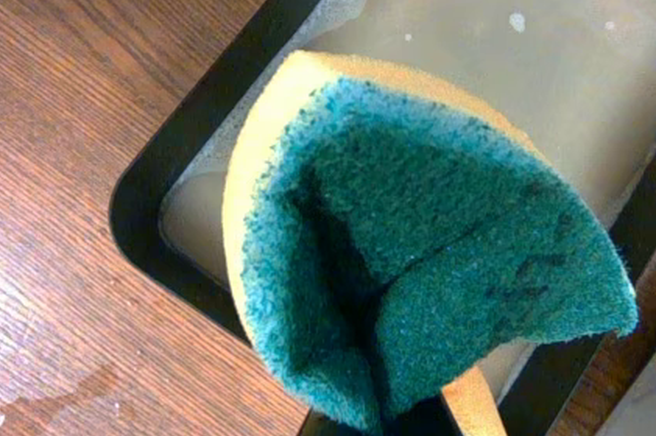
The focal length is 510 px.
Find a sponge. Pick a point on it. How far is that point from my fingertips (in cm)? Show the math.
Where the fingertips would meet: pixel (379, 383), depth ≈ 9.5 cm
Sponge: pixel (419, 249), depth ≈ 7.4 cm
Forward = object depth - fingertip depth = 7.4 - 9.5 = -2.1 cm
Right of the fingertips ≈ 0.6 cm
Down from the fingertips ≈ -2.7 cm
Straight-line distance = sqrt(forward^2 + right^2 + down^2) = sqrt((-2.1)^2 + 0.6^2 + (-2.7)^2) = 3.5 cm
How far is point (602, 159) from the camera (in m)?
0.25
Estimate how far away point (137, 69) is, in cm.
23.2
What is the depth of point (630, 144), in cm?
25.3
